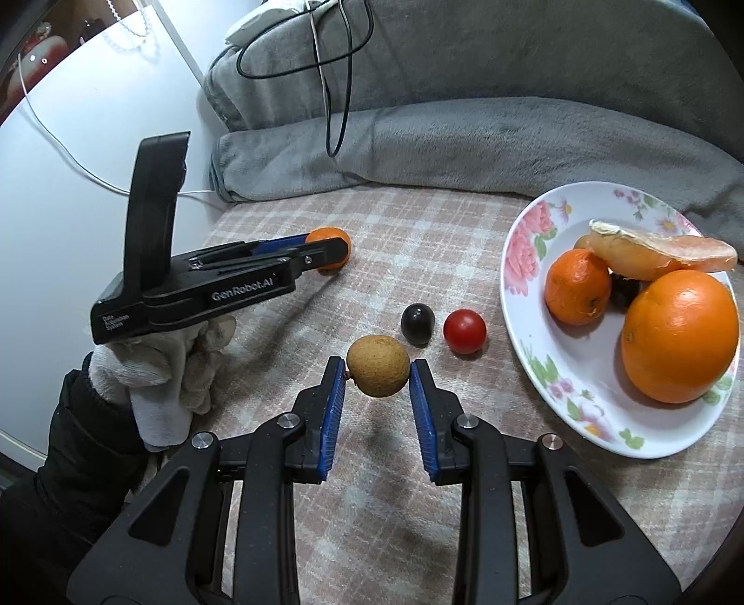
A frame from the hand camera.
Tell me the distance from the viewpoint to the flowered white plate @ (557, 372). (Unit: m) 0.109 m
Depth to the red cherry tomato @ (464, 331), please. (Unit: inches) 5.6 in
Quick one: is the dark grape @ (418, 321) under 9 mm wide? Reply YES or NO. NO
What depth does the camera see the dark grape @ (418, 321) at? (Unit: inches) 6.3 in
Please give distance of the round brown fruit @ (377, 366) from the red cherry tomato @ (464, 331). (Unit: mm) 56 mm
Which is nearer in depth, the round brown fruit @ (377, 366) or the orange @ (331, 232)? the round brown fruit
